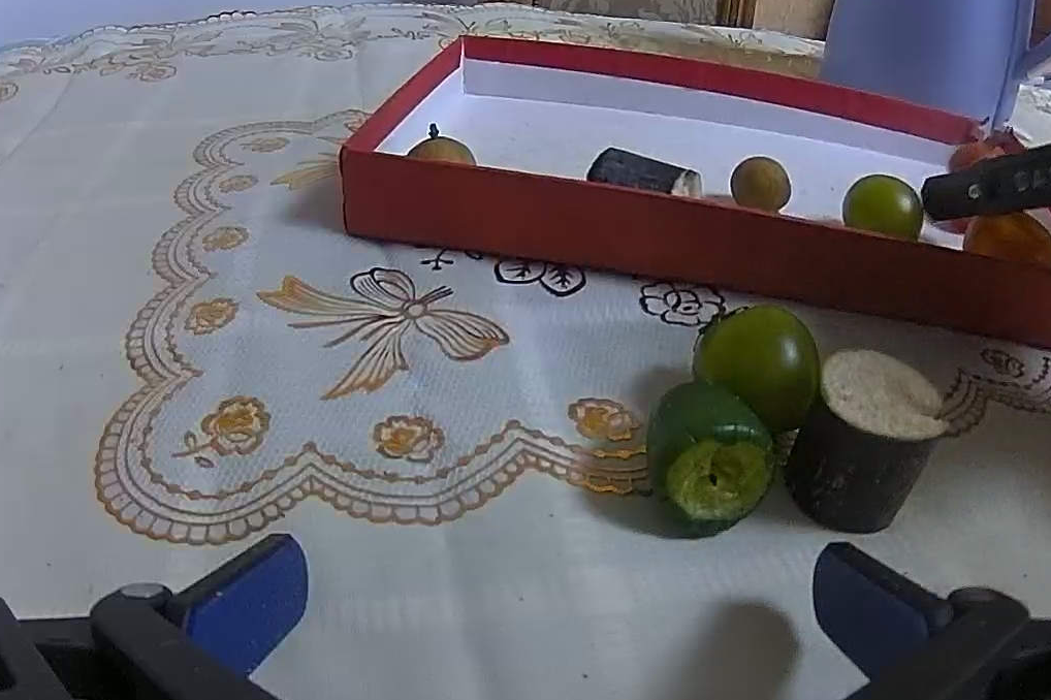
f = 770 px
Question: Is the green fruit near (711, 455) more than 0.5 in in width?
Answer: yes

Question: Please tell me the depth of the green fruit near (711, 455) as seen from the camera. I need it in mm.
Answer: 165 mm

